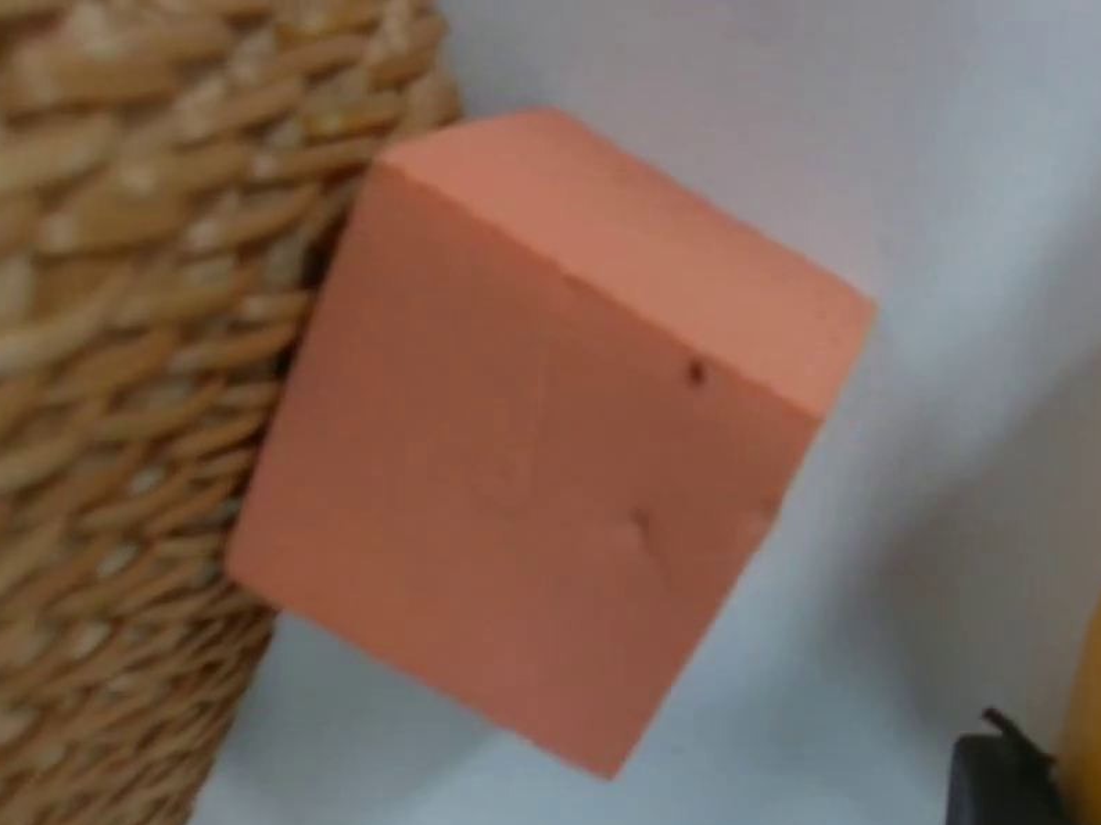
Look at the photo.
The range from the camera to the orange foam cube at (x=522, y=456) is 82 millimetres.
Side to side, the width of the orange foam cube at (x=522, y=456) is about 32 millimetres.
